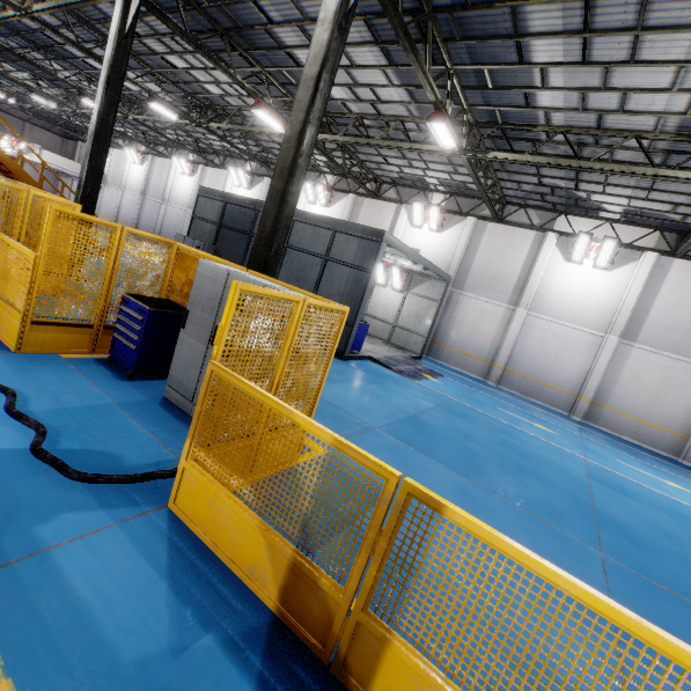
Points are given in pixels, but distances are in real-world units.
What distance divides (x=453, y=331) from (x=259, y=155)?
19.0 m

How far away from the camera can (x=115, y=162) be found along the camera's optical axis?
128 feet

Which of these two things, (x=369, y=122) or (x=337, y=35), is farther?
(x=369, y=122)

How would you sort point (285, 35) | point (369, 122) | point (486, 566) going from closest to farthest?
1. point (486, 566)
2. point (285, 35)
3. point (369, 122)

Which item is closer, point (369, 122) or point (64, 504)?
point (64, 504)

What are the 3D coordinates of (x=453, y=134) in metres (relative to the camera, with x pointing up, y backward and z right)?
(6.34, -11.03, 3.24)

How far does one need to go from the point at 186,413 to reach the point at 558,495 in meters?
6.94

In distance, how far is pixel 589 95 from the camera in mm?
9582

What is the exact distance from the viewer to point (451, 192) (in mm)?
20571

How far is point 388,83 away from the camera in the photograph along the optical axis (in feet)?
40.1

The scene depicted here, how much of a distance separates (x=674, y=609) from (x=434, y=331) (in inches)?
657

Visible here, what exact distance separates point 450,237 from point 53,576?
828 inches

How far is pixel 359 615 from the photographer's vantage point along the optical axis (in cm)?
249

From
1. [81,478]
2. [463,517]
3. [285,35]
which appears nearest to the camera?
[463,517]

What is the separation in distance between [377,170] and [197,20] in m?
11.3

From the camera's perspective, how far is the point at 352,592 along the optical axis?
2.53 metres

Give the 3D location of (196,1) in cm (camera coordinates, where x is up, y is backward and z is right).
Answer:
(1060, -1132, -459)

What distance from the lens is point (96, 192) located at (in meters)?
10.9

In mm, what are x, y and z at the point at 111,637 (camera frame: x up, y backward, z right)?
(-1825, -2354, -1464)

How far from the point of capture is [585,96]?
9684 mm

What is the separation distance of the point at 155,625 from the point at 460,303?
19.7 m

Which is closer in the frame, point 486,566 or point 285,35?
point 486,566

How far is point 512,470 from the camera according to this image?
770 cm
